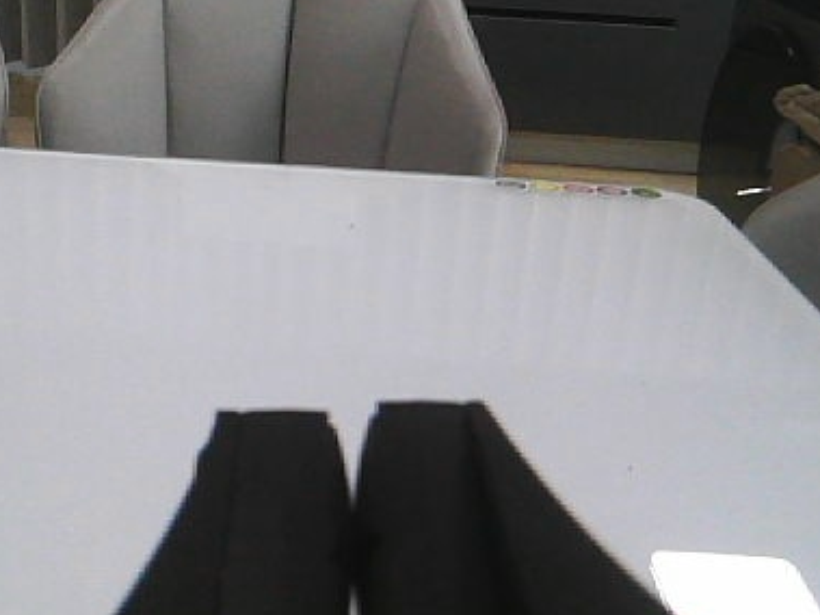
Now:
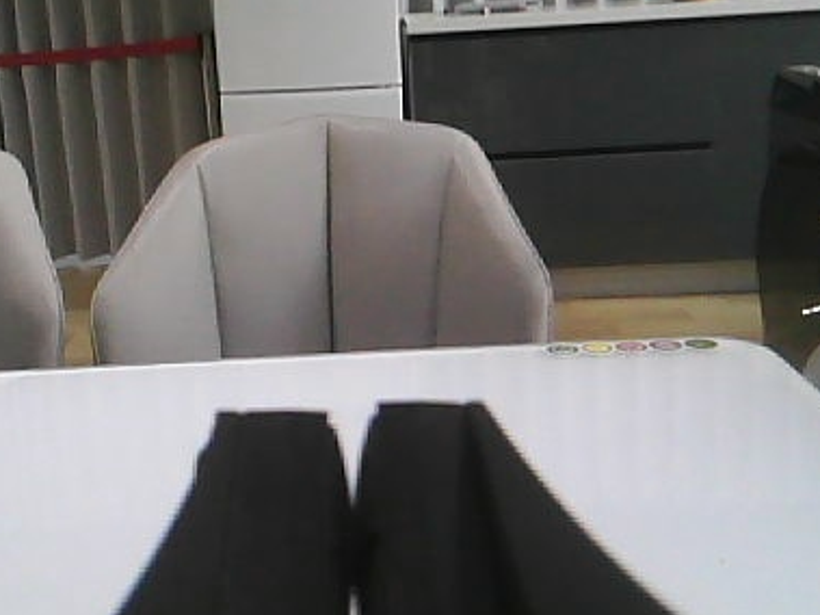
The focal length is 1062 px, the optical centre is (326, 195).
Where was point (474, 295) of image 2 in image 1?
[427, 126]
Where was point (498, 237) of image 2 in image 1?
[459, 70]
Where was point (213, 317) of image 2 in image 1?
[161, 120]
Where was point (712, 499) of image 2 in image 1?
[639, 328]
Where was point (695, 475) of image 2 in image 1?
[625, 306]
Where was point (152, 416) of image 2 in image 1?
[93, 200]
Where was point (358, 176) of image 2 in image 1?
out of view
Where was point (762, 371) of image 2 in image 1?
[701, 221]
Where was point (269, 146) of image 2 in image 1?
out of view
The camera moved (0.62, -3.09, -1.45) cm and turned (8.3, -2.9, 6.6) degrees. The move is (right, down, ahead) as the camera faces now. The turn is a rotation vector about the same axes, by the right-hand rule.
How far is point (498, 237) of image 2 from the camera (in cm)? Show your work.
Match in image 1: (459, 70)
Lens distortion: small
With the camera's turn undone = (459, 70) rotated by (-8.3, 2.9, -6.6) degrees = (506, 206)
Shift in y = 206 − 237 = -31 px
Pixels from centre = 206 − 195 = 11 px
Depth = (focal length × move down − pixels from centre × move ahead) ÷ shift = (1062 × (-3.09) − 11 × (-1.45)) ÷ (-31) = (-3281.58 − (-15.95)) ÷ (-31) = -3265.63 ÷ (-31) = 105.3 cm
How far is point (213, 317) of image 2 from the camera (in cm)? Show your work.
Match in image 1: (161, 120)
Lens distortion: small
With the camera's turn undone = (161, 120) rotated by (-8.3, 2.9, -6.6) degrees = (217, 290)
Shift in y = 290 − 317 = -27 px
Pixels from centre = 290 − 195 = 95 px
Depth = (focal length × move down − pixels from centre × move ahead) ÷ shift = (1062 × (-3.09) − 95 × (-1.45)) ÷ (-27) = (-3281.58 − (-137.75)) ÷ (-27) = -3143.83 ÷ (-27) = 116.4 cm
